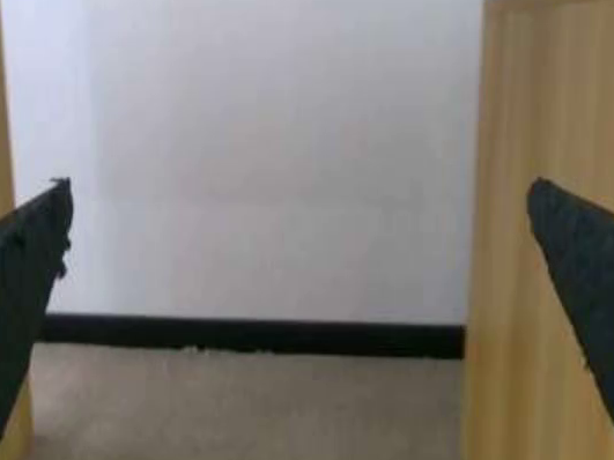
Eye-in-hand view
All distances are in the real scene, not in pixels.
Quick check: how far is point (206, 118) from point (257, 170)?
115 millimetres.
From the camera, how far is point (261, 363)?
1020 millimetres.
distance camera point (377, 61)
969 millimetres.
